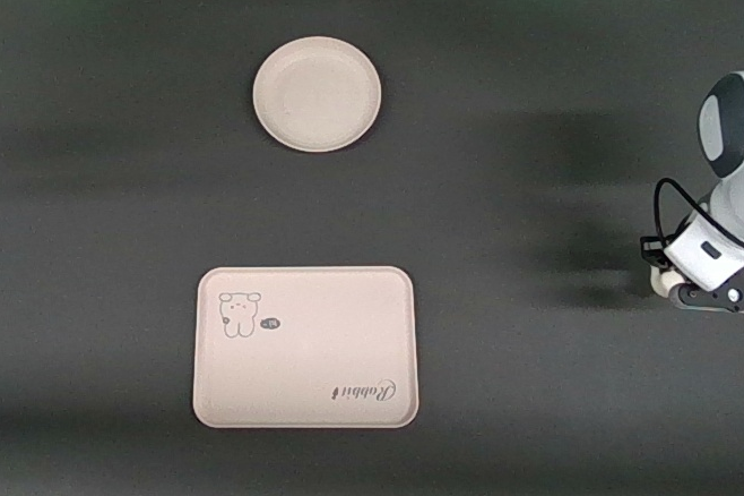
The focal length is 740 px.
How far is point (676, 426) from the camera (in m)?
0.967
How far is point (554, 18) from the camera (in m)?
1.188
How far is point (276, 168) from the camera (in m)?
1.122
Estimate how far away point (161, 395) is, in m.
1.013
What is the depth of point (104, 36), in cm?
121.3
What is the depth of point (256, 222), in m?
1.093
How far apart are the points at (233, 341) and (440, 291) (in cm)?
30.0
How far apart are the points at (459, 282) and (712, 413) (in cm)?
36.2
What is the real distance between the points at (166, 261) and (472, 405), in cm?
47.1
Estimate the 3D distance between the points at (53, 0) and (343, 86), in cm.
51.1
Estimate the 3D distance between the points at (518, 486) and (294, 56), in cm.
69.5
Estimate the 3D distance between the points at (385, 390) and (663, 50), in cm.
68.9
